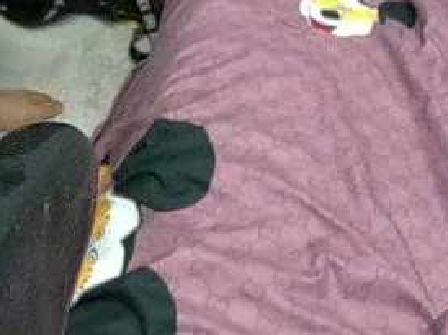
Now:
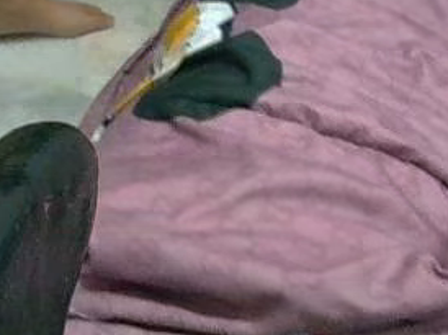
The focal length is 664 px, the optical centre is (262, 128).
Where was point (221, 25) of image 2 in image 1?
[124, 240]
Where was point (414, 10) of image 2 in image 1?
[327, 191]
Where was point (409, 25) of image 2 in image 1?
[319, 219]
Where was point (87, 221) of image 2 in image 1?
on the gripper
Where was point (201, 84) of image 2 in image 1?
out of view
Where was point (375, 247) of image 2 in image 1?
out of view
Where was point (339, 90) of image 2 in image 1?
out of view
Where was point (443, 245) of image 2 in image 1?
out of view
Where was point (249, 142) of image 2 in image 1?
out of view
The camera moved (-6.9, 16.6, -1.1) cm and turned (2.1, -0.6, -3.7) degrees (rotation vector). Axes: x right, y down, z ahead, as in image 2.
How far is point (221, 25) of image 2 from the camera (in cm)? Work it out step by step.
In image 1: (124, 240)
Lens distortion: small
Corrected for the turn = (124, 240) rotated by (-2.1, 0.6, 3.7) degrees = (123, 256)
Disparity in y = 256 - 25 = 231 px
Pixels from centre = 256 - 128 = 128 px
Depth = (focal length * move down - pixels from centre * move ahead) / disparity = (664 * 16.6 - 128 * (-1.1)) / 231 = (11022.4 - (-140.8)) / 231 = 11163.2 / 231 = 48.3 cm
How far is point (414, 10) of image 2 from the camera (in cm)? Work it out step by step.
In image 1: (327, 191)
Lens distortion: small
Corrected for the turn = (327, 191) rotated by (-2.1, 0.6, 3.7) degrees = (329, 220)
Disparity in y = 220 - 10 = 210 px
Pixels from centre = 220 - 128 = 92 px
Depth = (focal length * move down - pixels from centre * move ahead) / disparity = (664 * 16.6 - 92 * (-1.1)) / 210 = (11022.4 - (-101.2)) / 210 = 11123.6 / 210 = 53.0 cm
